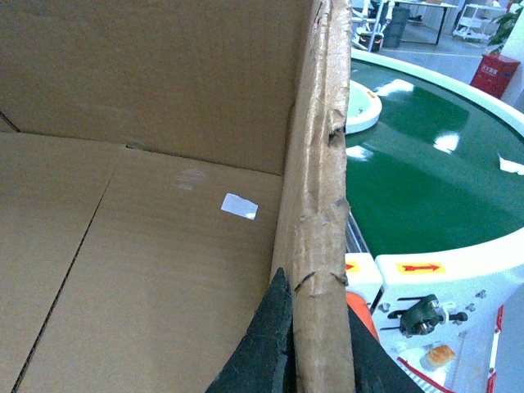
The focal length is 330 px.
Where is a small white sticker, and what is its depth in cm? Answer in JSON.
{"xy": [233, 204], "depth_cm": 29.1}
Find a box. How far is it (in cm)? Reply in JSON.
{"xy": [153, 110], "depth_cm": 26.2}
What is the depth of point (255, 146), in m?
0.278
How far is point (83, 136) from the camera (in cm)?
31.3
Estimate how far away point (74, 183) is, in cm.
29.4
